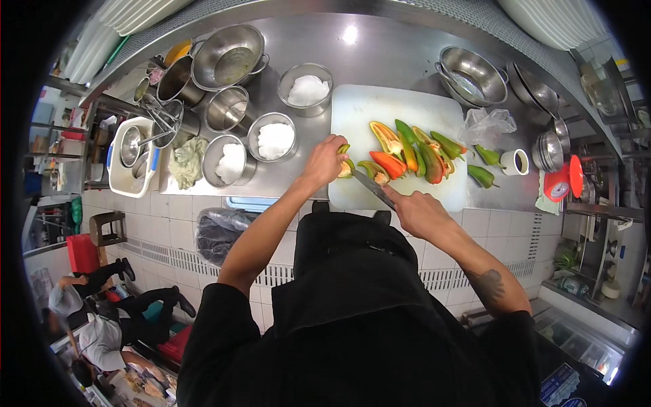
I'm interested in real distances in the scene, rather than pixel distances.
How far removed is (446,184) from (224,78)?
71.9cm

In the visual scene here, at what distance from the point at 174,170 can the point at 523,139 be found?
126.1 centimetres

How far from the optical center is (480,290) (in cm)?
27.8

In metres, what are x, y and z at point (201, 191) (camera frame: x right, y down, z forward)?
(-0.431, -0.055, 0.537)

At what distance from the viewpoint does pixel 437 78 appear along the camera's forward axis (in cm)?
53.2

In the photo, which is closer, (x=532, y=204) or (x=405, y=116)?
(x=405, y=116)

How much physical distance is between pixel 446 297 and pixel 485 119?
152.9 centimetres

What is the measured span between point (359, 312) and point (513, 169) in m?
0.657

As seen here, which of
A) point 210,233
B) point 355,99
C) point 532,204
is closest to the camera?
point 355,99

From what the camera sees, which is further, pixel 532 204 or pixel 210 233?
pixel 210 233

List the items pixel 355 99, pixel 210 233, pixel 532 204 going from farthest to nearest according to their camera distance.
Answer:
pixel 210 233
pixel 532 204
pixel 355 99

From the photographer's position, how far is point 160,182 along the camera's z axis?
0.537 m

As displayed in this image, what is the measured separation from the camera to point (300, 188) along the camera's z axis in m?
0.386

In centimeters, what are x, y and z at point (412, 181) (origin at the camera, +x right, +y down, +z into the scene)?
(18.9, -7.4, 54.0)

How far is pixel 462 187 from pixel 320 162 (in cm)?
40.3

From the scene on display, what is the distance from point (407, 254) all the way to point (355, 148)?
0.953 ft

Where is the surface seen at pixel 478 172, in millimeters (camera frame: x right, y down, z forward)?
(397, -105, 513)

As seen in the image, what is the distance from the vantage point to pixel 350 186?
0.518 metres

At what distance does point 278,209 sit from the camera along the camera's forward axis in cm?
36.2

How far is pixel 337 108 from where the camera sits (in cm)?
50.7

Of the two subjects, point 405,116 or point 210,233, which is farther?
point 210,233

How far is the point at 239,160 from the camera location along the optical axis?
1.693 ft

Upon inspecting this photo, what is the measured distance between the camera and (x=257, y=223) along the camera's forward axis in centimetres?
34.7
